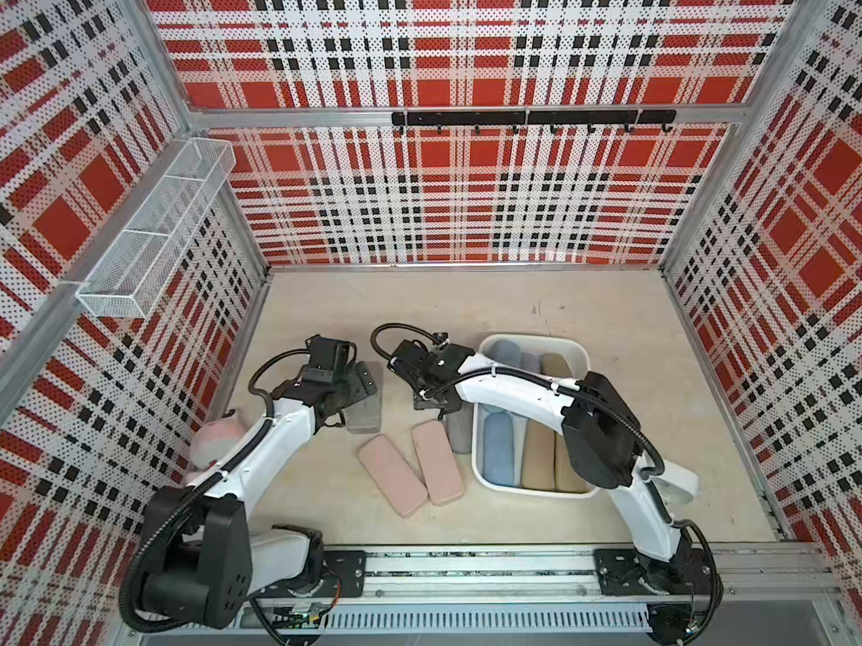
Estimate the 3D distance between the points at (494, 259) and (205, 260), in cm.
75.9
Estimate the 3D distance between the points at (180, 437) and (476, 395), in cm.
69.2
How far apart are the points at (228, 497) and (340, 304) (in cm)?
74.2
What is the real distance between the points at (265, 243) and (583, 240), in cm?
90.8
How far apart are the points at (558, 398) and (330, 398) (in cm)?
33.2
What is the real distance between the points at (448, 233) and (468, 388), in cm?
68.9
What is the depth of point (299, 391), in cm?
61.7
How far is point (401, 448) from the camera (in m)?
0.899
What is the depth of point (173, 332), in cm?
88.7
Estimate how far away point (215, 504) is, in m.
0.431
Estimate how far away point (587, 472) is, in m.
0.544
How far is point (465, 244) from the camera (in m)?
1.261
